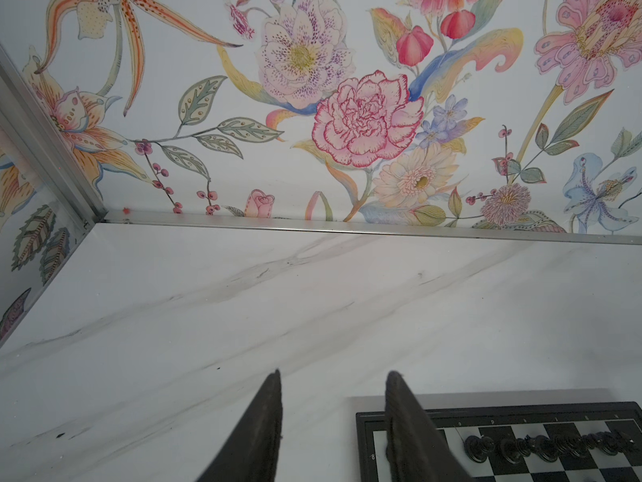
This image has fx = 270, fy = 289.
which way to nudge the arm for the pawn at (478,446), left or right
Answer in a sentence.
Compared with the jaws, the pawn at (478,446) is off to the right.

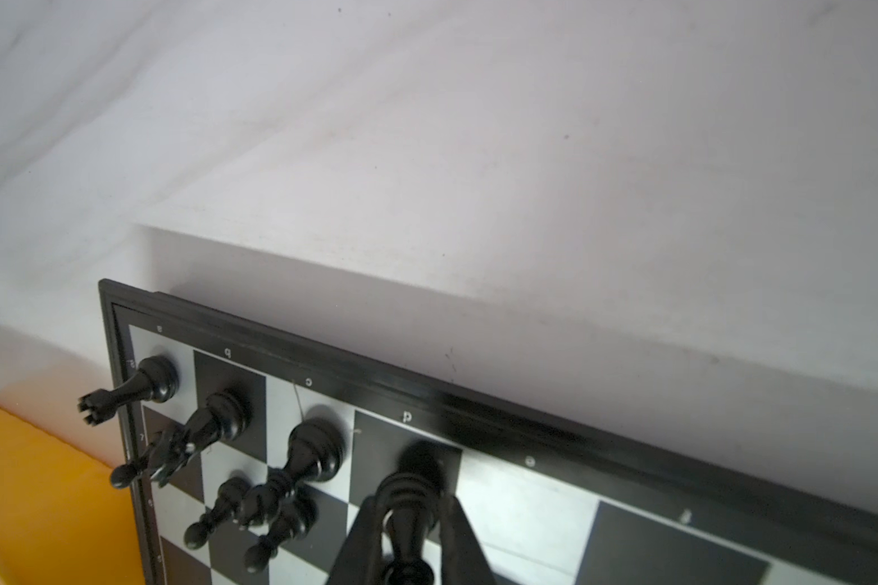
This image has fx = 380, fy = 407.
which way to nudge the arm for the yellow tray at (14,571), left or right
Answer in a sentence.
Compared with the jaws, the yellow tray at (14,571) is off to the left.

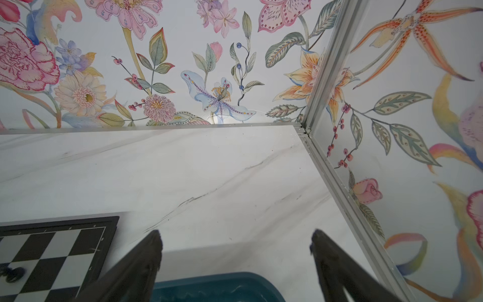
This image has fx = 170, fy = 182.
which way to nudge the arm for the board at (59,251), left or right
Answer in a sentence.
Compared with the jaws, the board at (59,251) is off to the left.

